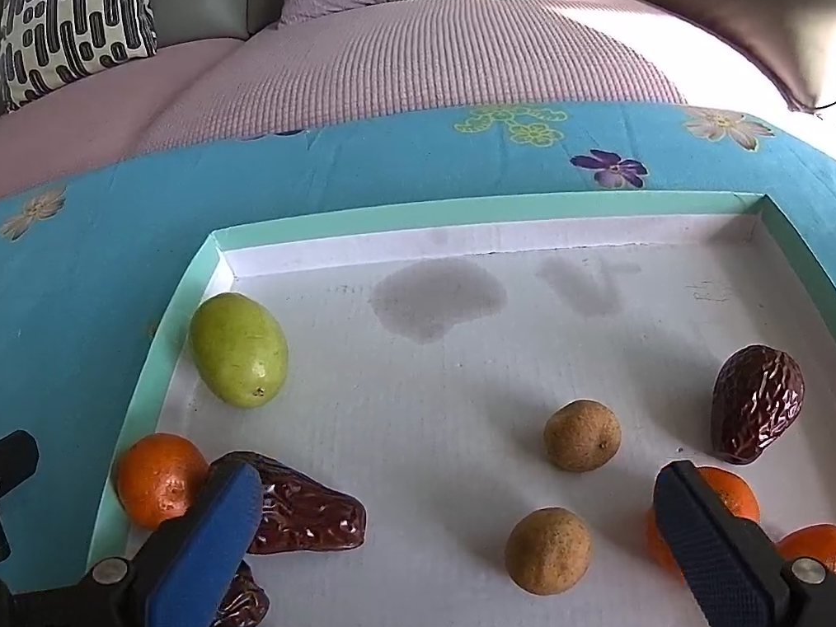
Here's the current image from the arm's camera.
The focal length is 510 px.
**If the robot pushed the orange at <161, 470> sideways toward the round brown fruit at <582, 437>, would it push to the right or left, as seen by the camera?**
Right

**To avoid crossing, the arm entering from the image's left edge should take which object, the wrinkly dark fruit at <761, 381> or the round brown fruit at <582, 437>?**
The round brown fruit

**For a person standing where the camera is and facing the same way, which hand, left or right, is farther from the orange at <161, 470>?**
Right

